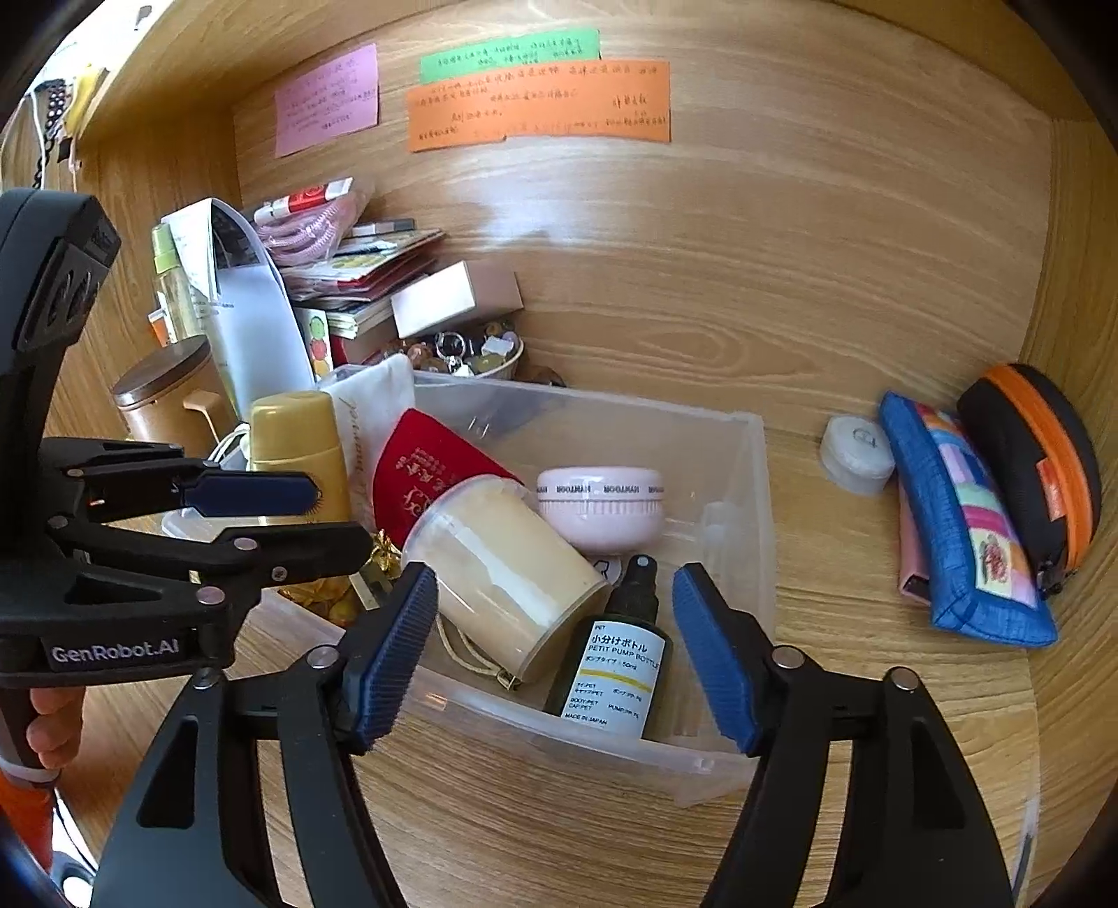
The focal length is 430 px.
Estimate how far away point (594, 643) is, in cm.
14.1
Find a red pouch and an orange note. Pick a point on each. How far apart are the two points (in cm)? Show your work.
Red pouch: at (425, 458), depth ≈ 21.3 cm
Orange note: at (622, 99), depth ≈ 21.1 cm
Difference across the image ≈ 26.8 cm
Depth difference = 21.3 - 21.1 = 0.2 cm
Total distance = √(difference across the image² + depth difference²) = √(26.8² + 0.2²) = 26.8 cm
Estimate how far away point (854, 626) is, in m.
0.180
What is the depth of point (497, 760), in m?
0.145
